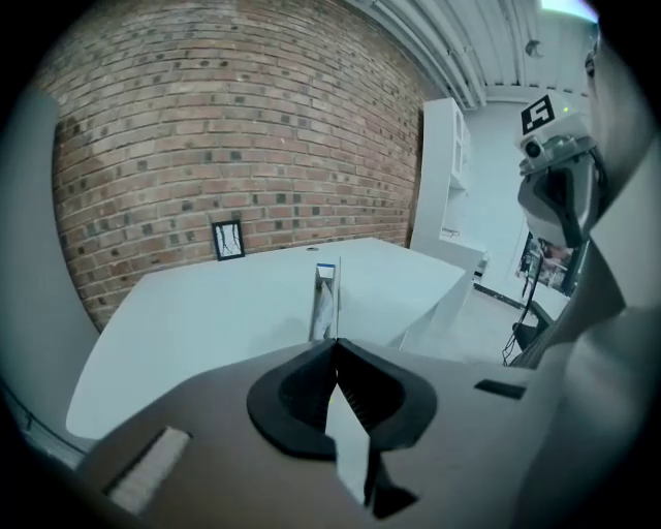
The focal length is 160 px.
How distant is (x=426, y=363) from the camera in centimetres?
6.3

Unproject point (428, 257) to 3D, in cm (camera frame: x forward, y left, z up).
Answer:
(70.3, -47.4, 2.6)

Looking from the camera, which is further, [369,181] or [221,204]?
[369,181]

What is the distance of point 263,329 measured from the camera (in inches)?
10.73

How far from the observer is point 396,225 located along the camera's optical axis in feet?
4.00

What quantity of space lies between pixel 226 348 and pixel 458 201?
214.6cm

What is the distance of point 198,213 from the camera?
0.47 metres

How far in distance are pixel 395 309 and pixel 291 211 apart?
1.967ft

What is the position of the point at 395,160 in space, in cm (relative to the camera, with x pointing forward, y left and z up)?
(96.3, -45.0, 74.0)

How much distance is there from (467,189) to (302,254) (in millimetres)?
1952

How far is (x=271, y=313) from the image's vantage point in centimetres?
31.5

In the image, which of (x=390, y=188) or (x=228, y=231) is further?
(x=390, y=188)

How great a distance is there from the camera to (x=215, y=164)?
1.453ft

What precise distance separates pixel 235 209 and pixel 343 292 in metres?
0.53

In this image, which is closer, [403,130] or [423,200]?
[403,130]

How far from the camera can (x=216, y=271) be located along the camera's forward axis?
473 mm

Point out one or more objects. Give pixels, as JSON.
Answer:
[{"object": "packet", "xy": [325, 294]}]

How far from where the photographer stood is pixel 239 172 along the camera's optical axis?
505 mm
